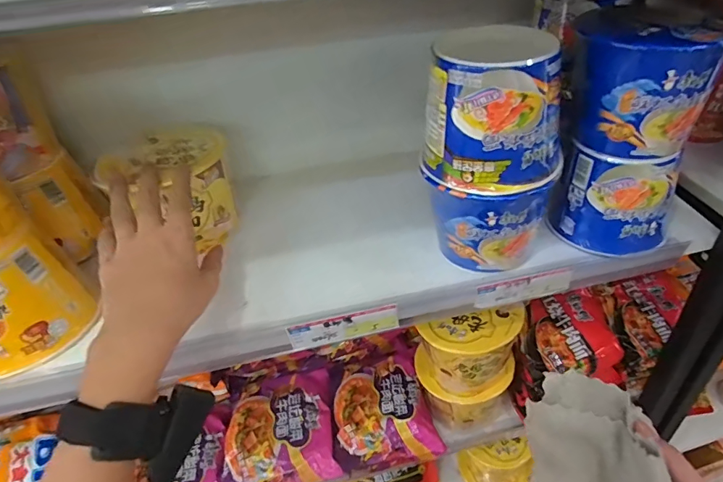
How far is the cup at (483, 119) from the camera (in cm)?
39.7
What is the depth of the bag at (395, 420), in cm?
61.9
